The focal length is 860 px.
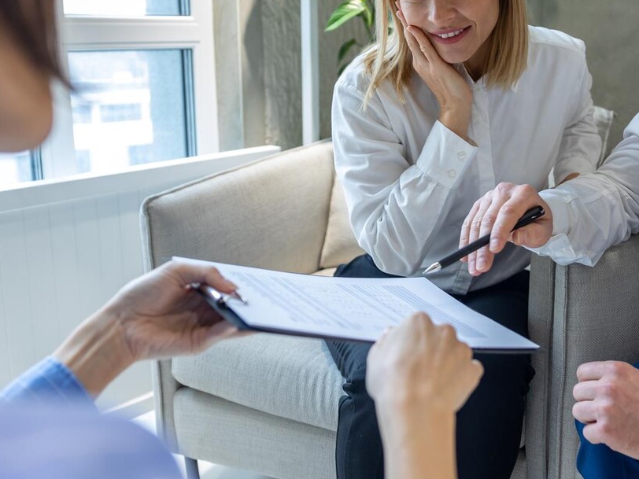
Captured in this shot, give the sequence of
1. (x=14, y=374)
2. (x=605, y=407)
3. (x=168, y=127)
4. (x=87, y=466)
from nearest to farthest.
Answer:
(x=87, y=466), (x=605, y=407), (x=14, y=374), (x=168, y=127)

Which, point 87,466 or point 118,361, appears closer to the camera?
point 87,466

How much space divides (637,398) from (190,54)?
5.99 feet

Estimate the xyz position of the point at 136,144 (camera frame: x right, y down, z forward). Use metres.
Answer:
(-0.50, -0.27, 2.44)

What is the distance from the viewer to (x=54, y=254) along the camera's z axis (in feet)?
6.94

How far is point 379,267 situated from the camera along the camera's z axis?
1584 millimetres

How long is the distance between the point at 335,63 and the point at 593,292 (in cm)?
169

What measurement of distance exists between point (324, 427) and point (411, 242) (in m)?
0.37

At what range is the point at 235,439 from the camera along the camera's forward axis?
171 centimetres

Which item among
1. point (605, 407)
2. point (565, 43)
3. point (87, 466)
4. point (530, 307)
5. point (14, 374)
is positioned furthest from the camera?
point (14, 374)

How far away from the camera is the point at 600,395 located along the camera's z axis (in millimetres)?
1038

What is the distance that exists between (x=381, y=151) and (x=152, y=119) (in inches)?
42.5

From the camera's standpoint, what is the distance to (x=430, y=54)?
1.55 meters

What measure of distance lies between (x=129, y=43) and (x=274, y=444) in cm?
119

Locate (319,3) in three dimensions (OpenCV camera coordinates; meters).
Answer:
(0.00, -0.74, 2.68)

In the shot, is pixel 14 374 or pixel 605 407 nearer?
pixel 605 407

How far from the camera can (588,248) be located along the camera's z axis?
1.31 m

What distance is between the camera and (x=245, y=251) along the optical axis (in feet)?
6.11

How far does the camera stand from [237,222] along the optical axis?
1.83 meters

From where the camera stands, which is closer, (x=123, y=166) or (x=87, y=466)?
(x=87, y=466)

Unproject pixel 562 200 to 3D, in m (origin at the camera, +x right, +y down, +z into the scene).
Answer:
(0.38, -0.06, 1.31)

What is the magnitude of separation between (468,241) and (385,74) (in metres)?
0.43

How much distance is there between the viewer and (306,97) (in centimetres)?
250
